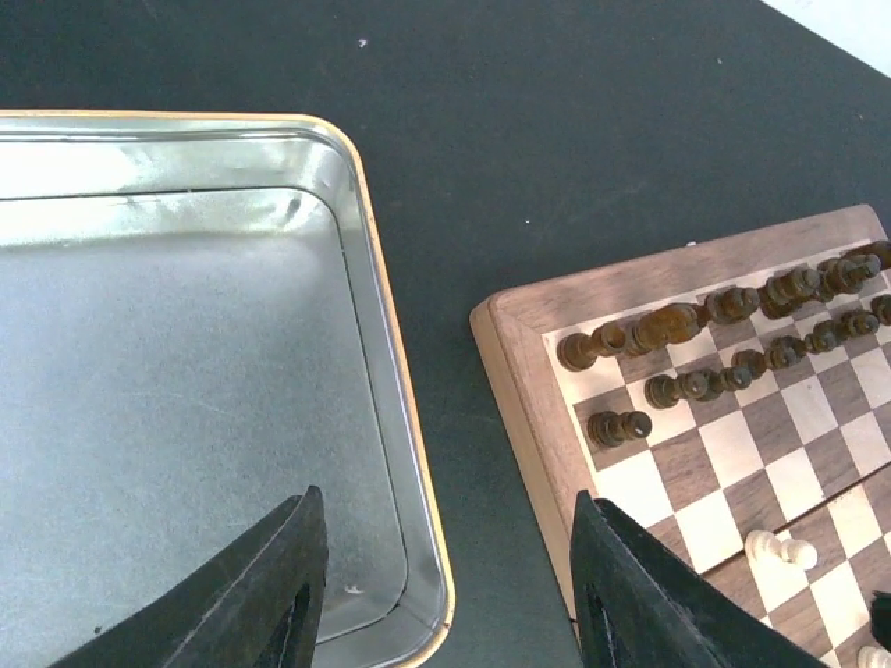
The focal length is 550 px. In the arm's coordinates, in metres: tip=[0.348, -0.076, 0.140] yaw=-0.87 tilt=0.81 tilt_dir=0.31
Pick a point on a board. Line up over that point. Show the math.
Board: pixel (734, 465)
Spot straight below the gripper: (328, 510)
Offset right in the picture ≈ 0.185 m
Offset up in the picture ≈ 0.021 m
Picture right, in the arm's axes = (cos(yaw), sin(yaw)) = (cos(-0.87), sin(-0.87)) = (0.645, -0.764)
Picture up, in the arm's axes = (-sin(yaw), cos(yaw)) = (0.764, 0.645)
Move = offset right × picture right + offset up × picture up = 0.185 × (0.645, -0.764) + 0.021 × (0.764, 0.645) = (0.135, -0.128) m
Target = tip + move = (0.348, -0.076) + (0.135, -0.128) = (0.483, -0.204) m
Length of the move = √(0.135² + (-0.128)²) = 0.186 m
Already lined up (within 0.02 m)? 0.186 ≥ 0.02, so no
